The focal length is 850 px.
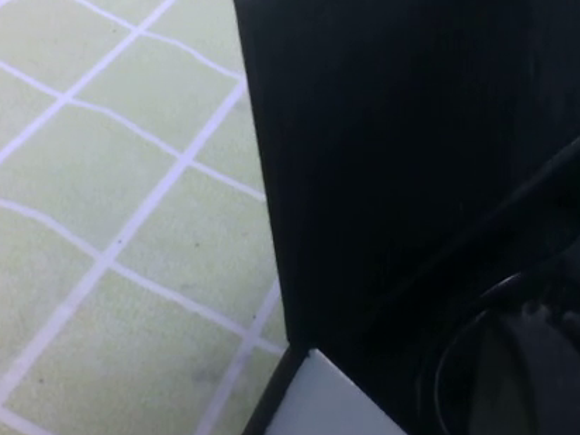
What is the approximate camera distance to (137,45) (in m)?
0.267

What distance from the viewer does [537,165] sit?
209 mm

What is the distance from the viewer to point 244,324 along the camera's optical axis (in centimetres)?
20.3

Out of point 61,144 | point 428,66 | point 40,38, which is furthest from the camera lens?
point 40,38

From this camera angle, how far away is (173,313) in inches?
7.83

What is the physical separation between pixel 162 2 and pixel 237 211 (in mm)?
99

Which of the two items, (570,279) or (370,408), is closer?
(370,408)

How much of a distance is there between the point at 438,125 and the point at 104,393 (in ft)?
0.293

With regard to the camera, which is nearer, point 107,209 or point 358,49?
point 358,49

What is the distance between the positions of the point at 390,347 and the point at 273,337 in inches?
1.52

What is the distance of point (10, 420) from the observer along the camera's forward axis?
16.9cm

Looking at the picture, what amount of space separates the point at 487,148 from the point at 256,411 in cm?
7.7

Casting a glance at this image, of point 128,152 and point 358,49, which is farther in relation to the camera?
point 128,152

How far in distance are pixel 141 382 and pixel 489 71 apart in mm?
100

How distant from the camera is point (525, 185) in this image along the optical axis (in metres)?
0.208

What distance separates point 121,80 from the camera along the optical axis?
253 millimetres

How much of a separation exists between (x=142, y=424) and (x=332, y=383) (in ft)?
0.145

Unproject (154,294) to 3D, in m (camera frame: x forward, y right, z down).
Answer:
(0.201, -0.032, 0.019)

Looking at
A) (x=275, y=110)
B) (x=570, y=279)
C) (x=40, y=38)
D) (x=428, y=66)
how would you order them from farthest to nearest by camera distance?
(x=40, y=38) > (x=570, y=279) > (x=428, y=66) > (x=275, y=110)

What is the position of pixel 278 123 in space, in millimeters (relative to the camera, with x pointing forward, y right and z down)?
(144, -2, -16)

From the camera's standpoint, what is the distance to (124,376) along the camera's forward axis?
0.183m

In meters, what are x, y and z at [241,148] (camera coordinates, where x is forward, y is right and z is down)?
(0.249, -0.014, -0.020)

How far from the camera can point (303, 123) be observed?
0.148 meters
